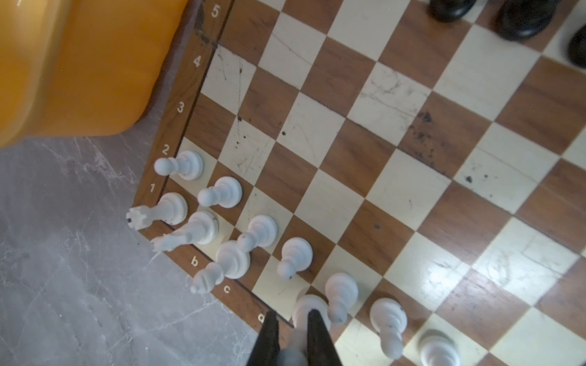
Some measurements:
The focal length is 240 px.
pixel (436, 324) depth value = 10.5 centimetres.
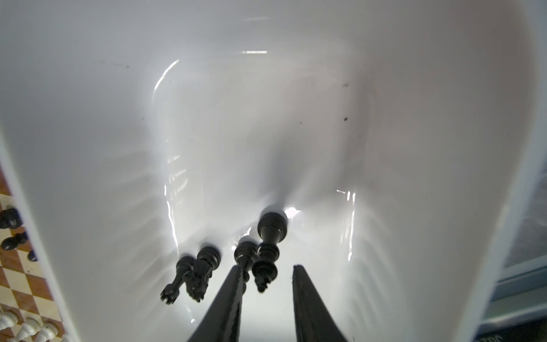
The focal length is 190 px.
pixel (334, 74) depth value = 10.0 centimetres.
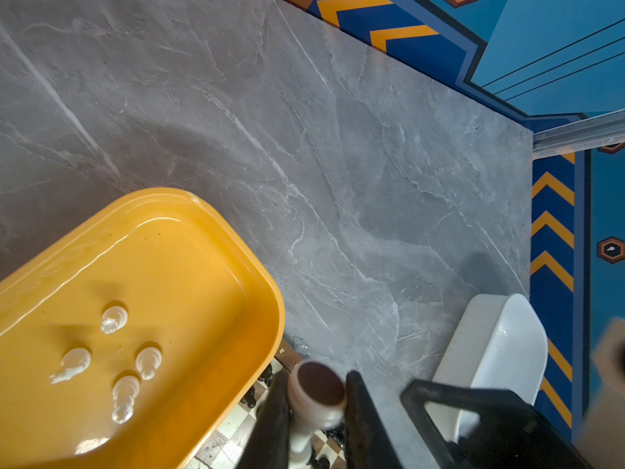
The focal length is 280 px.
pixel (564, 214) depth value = 58.9 centimetres.
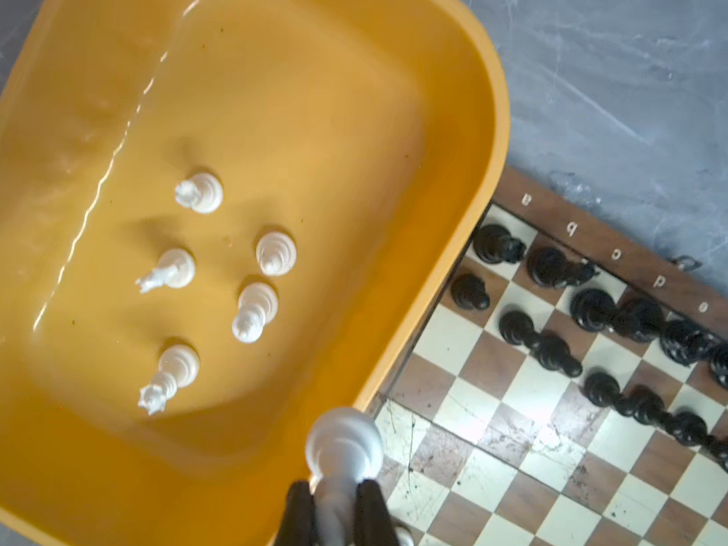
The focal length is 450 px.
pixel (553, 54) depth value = 22.0 centimetres.
